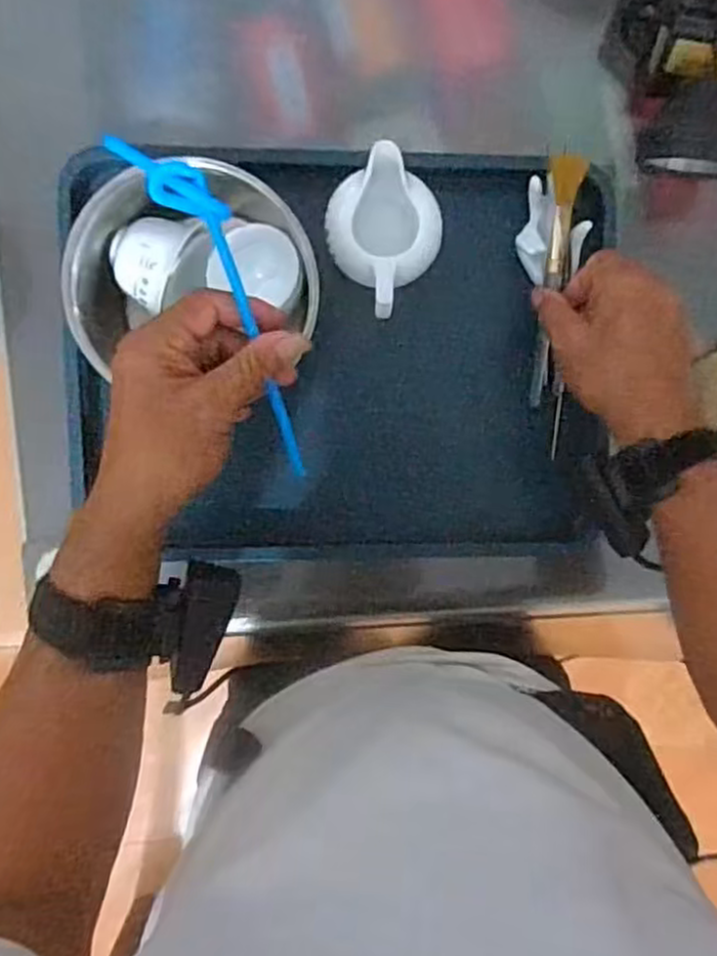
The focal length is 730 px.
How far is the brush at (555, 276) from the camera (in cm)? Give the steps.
Opposite edges: (560, 153), (539, 405)
Real span across the line of sight ≈ 18.5 cm
Span in pixels = sqrt((560 - 539)^2 + (405 - 153)^2) = 253 px
Depth = focal length * real span / span in pixels = 730 * 18.5 / 253 = 53.4 cm
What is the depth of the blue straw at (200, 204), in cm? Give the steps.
Opposite edges: (110, 136), (305, 473)
Real span across the line of sight ≈ 21.5 cm
Span in pixels = sqrt((305 - 110)^2 + (473 - 136)^2) = 389 px
Depth = focal length * real span / span in pixels = 730 * 21.5 / 389 = 40.3 cm
